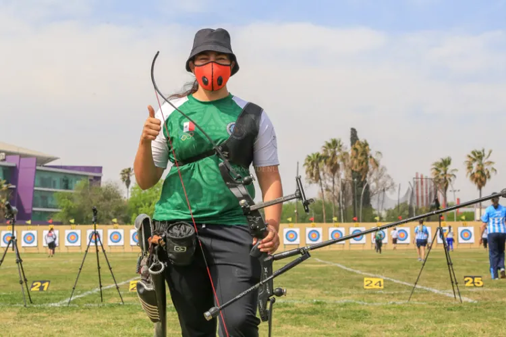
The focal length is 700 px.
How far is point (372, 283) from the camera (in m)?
14.078
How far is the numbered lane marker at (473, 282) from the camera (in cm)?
1445.3
